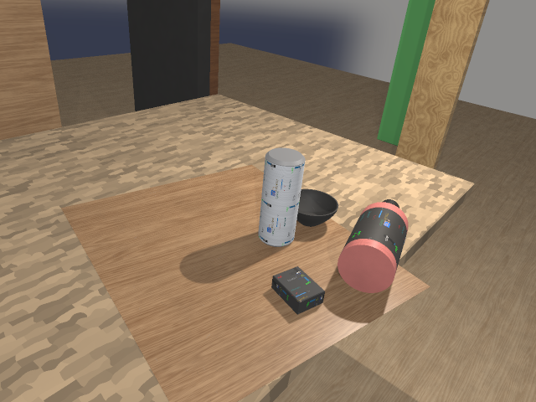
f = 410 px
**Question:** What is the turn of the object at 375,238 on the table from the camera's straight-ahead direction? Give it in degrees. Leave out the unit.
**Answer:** 21

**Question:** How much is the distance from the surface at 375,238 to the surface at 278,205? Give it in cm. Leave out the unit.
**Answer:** 13.3

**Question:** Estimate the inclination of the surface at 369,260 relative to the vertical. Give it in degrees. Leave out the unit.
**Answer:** 0

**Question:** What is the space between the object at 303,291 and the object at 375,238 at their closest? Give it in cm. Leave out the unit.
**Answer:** 4.0

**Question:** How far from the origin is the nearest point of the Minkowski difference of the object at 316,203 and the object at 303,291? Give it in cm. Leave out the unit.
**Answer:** 10.2

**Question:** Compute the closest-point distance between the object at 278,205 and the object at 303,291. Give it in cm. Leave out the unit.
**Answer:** 6.4

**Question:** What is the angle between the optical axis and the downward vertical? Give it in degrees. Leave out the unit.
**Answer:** 60

